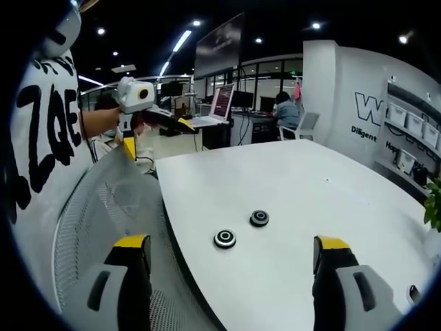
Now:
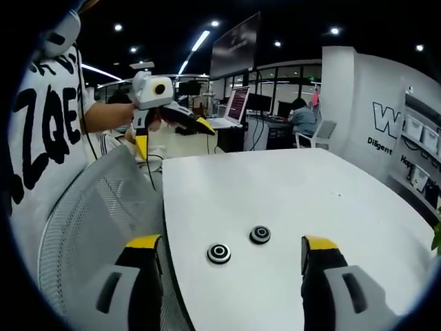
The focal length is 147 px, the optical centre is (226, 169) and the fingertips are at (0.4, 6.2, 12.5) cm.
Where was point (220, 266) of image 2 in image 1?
[227, 250]
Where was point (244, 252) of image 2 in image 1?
[247, 235]
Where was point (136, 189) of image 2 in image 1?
[134, 190]
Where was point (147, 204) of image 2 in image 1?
[144, 203]
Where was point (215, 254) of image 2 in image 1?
[221, 239]
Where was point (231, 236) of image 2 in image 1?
[233, 222]
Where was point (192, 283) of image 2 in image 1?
[204, 270]
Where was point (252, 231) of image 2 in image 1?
[252, 215]
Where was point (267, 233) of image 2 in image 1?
[266, 216]
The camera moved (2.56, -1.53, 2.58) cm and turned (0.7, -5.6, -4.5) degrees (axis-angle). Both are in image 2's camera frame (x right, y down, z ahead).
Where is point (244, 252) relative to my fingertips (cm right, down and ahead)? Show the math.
Match in image 1: (247, 235)
Lens distortion: too large to triangulate
Depth ≈ 25.5 cm
Right of the camera ≈ 3.6 cm
Down from the camera ≈ 16.2 cm
Offset = (right, down, depth) - fingertips = (3.6, 16.2, 25.5) - (0.4, 6.2, 12.5) = (3.2, 10.0, 13.0) cm
Between the fingers? no
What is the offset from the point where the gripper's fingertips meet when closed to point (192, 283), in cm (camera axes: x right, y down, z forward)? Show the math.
Match in image 1: (204, 270)
Lens distortion: too large to triangulate
Depth ≈ 18.6 cm
Right of the camera ≈ -5.7 cm
Down from the camera ≈ 19.1 cm
Offset = (right, down, depth) - fingertips = (-5.7, 19.1, 18.6) - (0.4, 6.2, 12.5) = (-6.1, 12.9, 6.1) cm
Between the fingers? no
